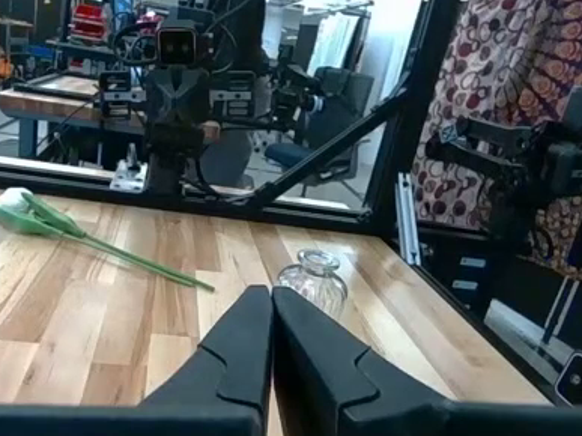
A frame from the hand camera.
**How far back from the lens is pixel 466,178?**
Estimated at 10.1ft.

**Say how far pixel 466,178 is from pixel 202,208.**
Approximately 8.6ft.

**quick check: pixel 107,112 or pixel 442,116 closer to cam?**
I'd say pixel 107,112.

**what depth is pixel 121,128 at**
It's 5.5ft away.

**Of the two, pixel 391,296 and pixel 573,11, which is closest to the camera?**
Pixel 391,296.

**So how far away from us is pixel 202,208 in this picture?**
Maybe 2.5ft.

